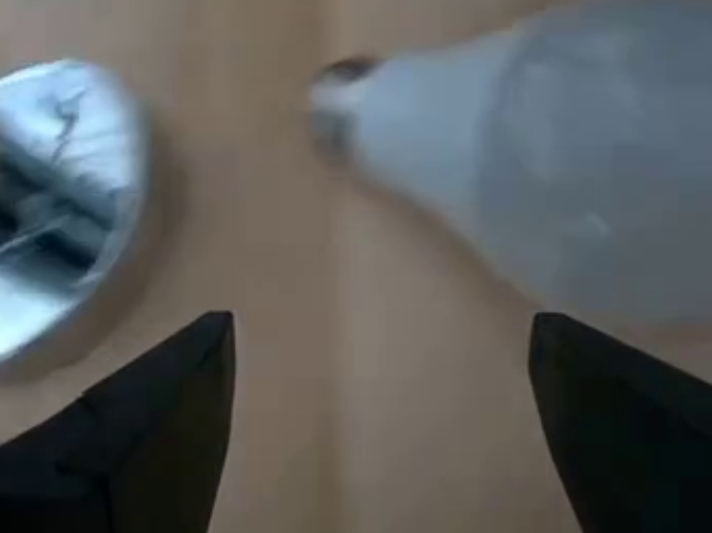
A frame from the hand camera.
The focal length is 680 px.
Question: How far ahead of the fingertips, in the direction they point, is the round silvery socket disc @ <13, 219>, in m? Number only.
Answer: 0.074

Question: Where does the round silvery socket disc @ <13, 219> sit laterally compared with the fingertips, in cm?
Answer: 9.3 to the left

